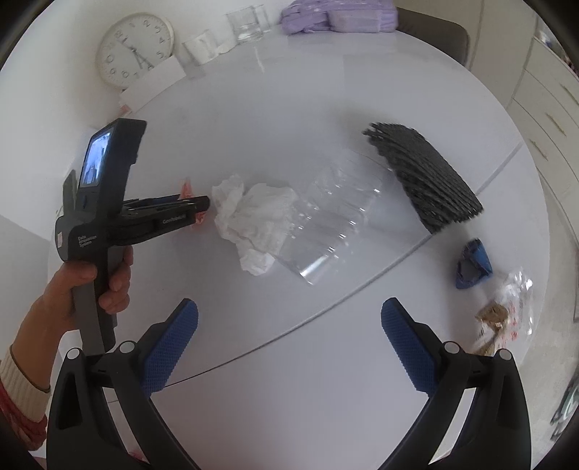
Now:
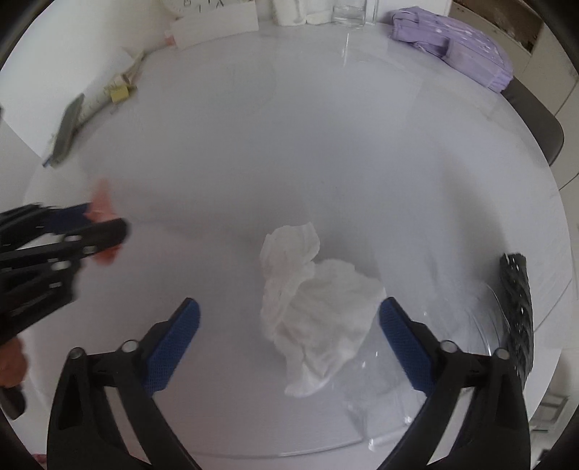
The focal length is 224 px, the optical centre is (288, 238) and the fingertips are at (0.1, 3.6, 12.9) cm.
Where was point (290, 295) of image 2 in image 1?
[232, 212]
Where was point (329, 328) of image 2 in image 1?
[256, 218]
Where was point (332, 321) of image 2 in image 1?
[257, 214]
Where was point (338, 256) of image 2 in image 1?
[258, 183]
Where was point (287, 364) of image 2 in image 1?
[237, 247]
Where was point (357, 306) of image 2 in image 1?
[269, 201]
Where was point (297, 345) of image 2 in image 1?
[245, 239]
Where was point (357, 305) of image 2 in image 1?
[272, 201]
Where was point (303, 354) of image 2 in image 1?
[250, 243]
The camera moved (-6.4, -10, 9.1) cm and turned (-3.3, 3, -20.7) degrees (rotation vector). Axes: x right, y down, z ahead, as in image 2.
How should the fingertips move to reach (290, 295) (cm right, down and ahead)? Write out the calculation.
Match in image 1: (232, 212)
Lens distortion: small
With the camera's turn undone = (232, 212) rotated by (3.3, -3, 20.7) degrees = (234, 178)
Parallax in y = 178 − 295 = -117 px
Pixels from centre = 178 − 238 = -60 px
Depth = (focal length × move down − pixels from centre × move ahead) / parallax = (224 × (-10) − (-60) × 9.1) / (-117) = (-2240 − (-546)) / (-117) = -1694 / (-117) = 14.5 cm
Right of the camera = (x − centre x) × depth / focal length = (290 − 288) × 14.5 / 224 = 0.1 cm
Down from the camera = (y − centre y) × depth / focal length = (295 − 238) × 14.5 / 224 = 3.7 cm
Offset = (right, down, depth) − fingertips = (0.1, 3.7, 14.5) − (0.1, 3.6, 12.9) = (0.0, 0.1, 1.6) cm
Between the fingers? maybe
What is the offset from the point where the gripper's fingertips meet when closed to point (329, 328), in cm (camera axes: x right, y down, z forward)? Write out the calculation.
Match in image 1: (256, 218)
Lens distortion: small
With the camera's turn undone = (256, 218) rotated by (3.3, -3, 20.7) degrees = (256, 193)
Parallax in y = 193 − 328 = -135 px
Pixels from centre = 193 − 238 = -45 px
Depth = (focal length × move down − pixels from centre × move ahead) / parallax = (224 × (-10) − (-45) × 9.1) / (-135) = (-2240 − (-409.5)) / (-135) = -1830.5 / (-135) = 13.6 cm
Right of the camera ≈ 2.6 cm
Down from the camera ≈ 5.9 cm
Offset = (right, down, depth) − fingertips = (2.6, 5.9, 13.6) − (0.1, 3.6, 12.9) = (2.5, 2.3, 0.7) cm
Between the fingers? no
